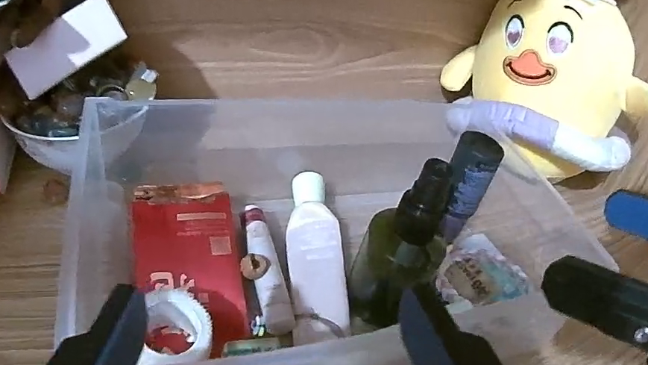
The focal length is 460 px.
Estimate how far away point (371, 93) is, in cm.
42.5
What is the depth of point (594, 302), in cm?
11.0
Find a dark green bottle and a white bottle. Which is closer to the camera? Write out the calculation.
Dark green bottle: pixel (401, 252), depth ≈ 20.8 cm
White bottle: pixel (314, 232), depth ≈ 26.6 cm
Comparison: 20.8 < 26.6
Closer: dark green bottle
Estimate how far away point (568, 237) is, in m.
0.22
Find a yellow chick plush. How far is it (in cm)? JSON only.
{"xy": [550, 63], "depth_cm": 30.5}
